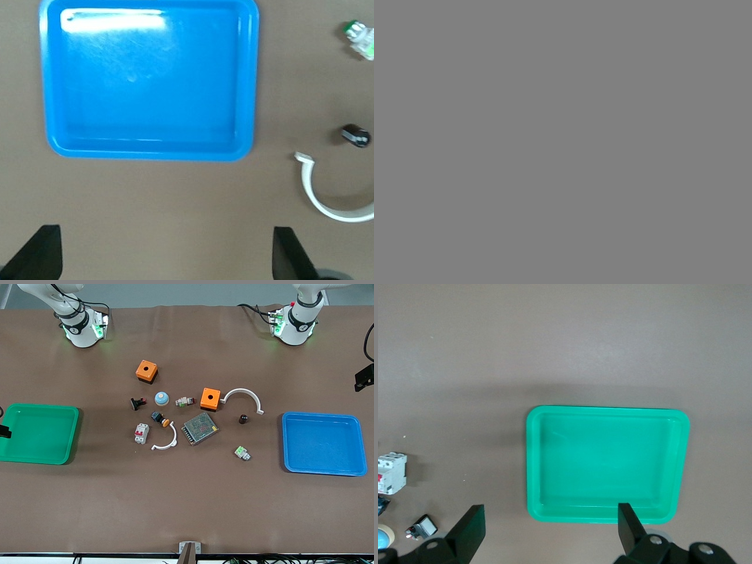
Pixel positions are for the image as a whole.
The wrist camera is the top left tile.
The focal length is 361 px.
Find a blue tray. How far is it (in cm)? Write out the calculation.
Location: (246, 84)
Opposite edges: (42, 74), (256, 76)
Size in the image = sqrt((256 - 42)^2 + (76 - 74)^2) = 214 px
Actual size ≈ 33.8 cm
Distance = focal length * actual size / size in the image = 361 * 33.8 / 214 = 57.0 cm
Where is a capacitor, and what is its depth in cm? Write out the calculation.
Location: (356, 135)
Opposite edges: (341, 128), (369, 142)
Size in the image = sqrt((369 - 341)^2 + (142 - 128)^2) = 31 px
Actual size ≈ 4.7 cm
Distance = focal length * actual size / size in the image = 361 * 4.7 / 31 = 54.7 cm
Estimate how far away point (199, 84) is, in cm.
58.5
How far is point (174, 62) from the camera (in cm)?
57.9
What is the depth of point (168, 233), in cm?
64.2
